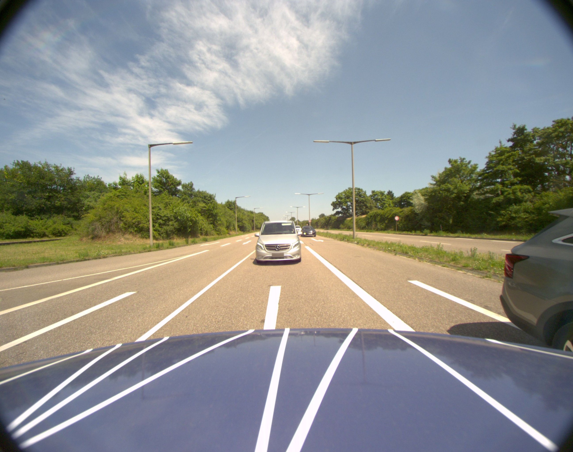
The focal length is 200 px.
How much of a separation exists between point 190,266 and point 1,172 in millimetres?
61542

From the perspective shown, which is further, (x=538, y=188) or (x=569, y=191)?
(x=538, y=188)

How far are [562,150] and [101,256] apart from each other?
1452 inches

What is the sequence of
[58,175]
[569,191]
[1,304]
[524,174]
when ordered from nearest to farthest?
[1,304] < [569,191] < [524,174] < [58,175]

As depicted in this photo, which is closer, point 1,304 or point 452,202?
point 1,304

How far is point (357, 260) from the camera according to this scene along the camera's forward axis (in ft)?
30.7

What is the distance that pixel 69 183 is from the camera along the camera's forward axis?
3755 cm

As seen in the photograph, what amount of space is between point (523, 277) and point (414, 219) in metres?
32.7

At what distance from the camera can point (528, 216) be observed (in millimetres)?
17070

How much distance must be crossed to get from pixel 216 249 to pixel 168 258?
431 centimetres

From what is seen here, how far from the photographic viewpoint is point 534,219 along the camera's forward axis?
16597 millimetres

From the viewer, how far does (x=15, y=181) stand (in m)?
38.3

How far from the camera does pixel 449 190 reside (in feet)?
74.2

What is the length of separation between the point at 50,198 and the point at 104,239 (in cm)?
3208

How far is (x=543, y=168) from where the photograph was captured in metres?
17.5

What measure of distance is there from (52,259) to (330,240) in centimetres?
2028

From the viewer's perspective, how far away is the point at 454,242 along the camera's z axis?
1546 centimetres

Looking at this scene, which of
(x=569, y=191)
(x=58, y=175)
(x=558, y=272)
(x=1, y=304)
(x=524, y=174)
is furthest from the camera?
(x=58, y=175)

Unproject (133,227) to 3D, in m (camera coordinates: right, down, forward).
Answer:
(-16.20, -0.06, 21.17)

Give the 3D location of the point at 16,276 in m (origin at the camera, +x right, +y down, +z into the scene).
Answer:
(-11.15, 2.00, 8.28)

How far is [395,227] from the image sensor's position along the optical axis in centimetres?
3455

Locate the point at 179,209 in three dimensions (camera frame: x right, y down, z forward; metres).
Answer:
(-13.07, -2.26, 24.34)

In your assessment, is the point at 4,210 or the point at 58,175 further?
the point at 58,175
